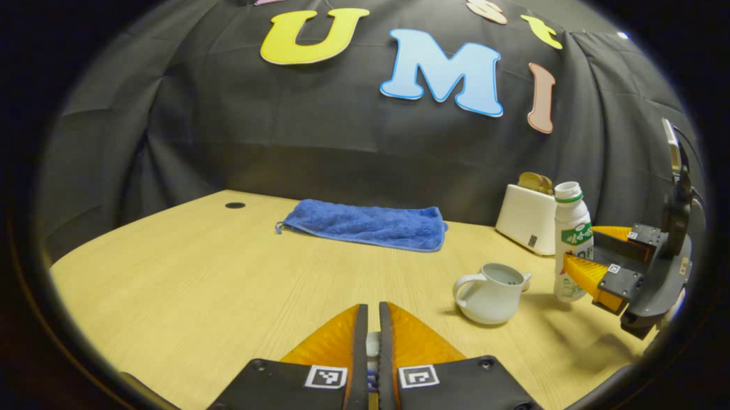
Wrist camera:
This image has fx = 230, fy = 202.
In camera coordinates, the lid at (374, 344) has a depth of 8.2 centimeters.
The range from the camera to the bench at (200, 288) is 21.3 centimeters.
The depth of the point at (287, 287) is 26.9 centimeters.
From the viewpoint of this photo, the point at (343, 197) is 68.6 centimeters away.
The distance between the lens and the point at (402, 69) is 57.0 centimeters.
